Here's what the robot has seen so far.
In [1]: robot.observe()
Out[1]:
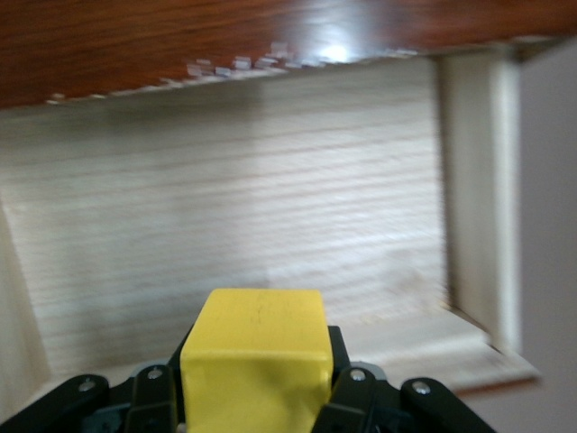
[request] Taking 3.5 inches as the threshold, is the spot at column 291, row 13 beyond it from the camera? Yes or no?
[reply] Yes
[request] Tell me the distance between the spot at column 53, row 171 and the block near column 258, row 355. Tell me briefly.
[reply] approx 7.6 inches
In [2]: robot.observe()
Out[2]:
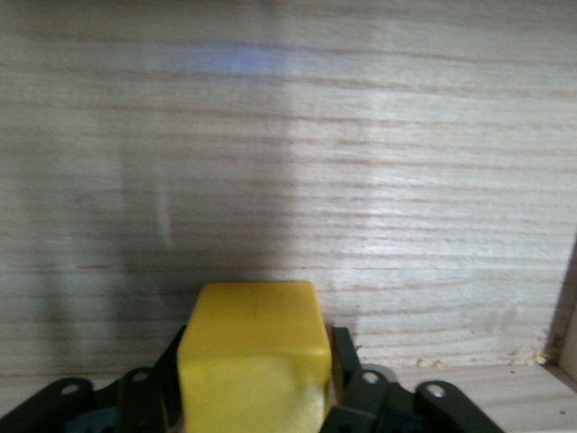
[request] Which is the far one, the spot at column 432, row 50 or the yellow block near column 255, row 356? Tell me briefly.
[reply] The spot at column 432, row 50.
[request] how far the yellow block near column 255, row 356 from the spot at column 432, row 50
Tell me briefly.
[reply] Best guess: 5.0 inches.
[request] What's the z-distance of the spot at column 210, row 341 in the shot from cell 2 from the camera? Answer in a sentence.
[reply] The spot at column 210, row 341 in the shot from cell 2 sits about 4.5 inches away.
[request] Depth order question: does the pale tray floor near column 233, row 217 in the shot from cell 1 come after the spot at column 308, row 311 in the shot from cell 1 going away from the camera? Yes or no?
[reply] Yes
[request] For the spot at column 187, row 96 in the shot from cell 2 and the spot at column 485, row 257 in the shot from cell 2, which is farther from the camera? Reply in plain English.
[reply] Probably the spot at column 485, row 257 in the shot from cell 2.
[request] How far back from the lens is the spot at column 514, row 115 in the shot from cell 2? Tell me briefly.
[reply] Maybe 5.6 inches.
